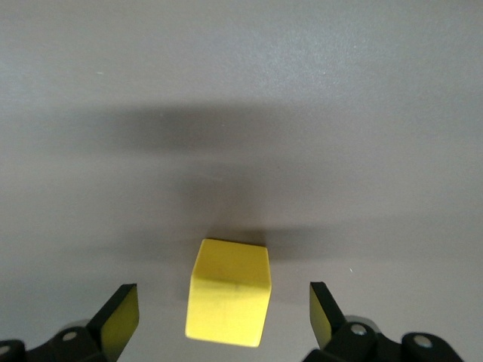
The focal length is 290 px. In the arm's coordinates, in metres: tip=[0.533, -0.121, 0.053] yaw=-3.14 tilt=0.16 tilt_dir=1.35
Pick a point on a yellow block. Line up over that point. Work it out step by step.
Yellow block: at (230, 286)
Spot straight below the gripper: (227, 264)
Gap right in the image ≈ 0.003 m
Gap up in the image ≈ -0.008 m
Image right, in the arm's axes = (cos(yaw), sin(yaw)) = (cos(-3.14), sin(-3.14)) = (-1.000, -0.002)
Image up, in the arm's axes = (-sin(yaw), cos(yaw)) = (0.002, -1.000)
Move = gap right · image right + gap up · image up = 0.003 · (-1.000, -0.002) + (-0.008) · (0.002, -1.000) = (-0.003, 0.008) m
Target = tip + move = (0.533, -0.121) + (-0.003, 0.008) = (0.530, -0.113) m
Distance to move = √((-0.003)² + 0.008²) = 0.009 m
Already lined up (within 0.02 m)? 0.009 < 0.02, so yes
